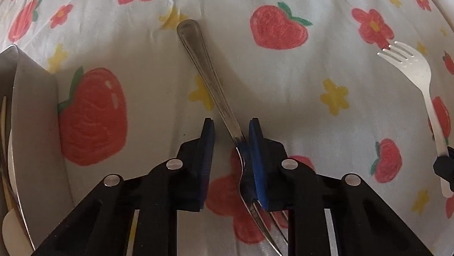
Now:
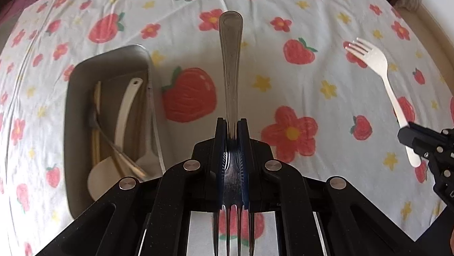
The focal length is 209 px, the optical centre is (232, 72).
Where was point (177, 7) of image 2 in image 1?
out of view
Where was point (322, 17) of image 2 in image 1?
out of view
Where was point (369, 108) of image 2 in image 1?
[400, 124]
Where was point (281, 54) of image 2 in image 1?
[247, 31]
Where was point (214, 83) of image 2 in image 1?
[125, 95]
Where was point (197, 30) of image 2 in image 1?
[115, 4]
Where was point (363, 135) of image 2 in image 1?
[389, 174]
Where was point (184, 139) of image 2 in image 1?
[87, 193]
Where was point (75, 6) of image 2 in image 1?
out of view
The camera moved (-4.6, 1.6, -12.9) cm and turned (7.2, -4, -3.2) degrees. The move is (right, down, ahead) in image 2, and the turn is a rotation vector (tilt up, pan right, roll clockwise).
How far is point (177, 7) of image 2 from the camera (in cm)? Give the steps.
In image 1: out of view, so can't triangulate
Depth by eye ≈ 35.7 cm
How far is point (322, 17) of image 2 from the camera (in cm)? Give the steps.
In image 1: out of view, so can't triangulate
Depth by eye ≈ 34.1 cm
